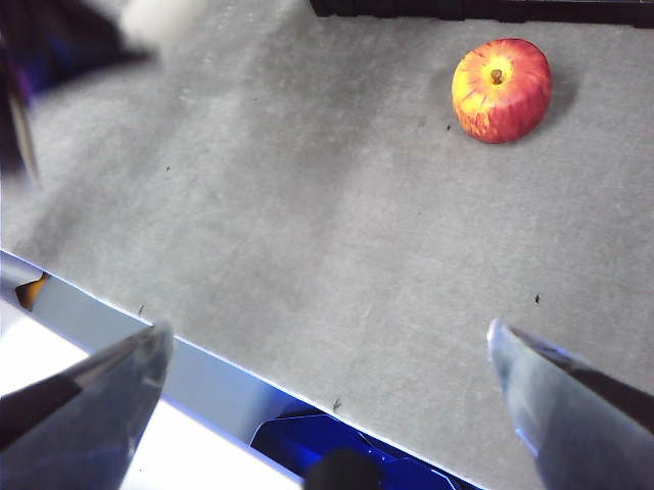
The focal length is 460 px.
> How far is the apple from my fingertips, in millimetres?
269
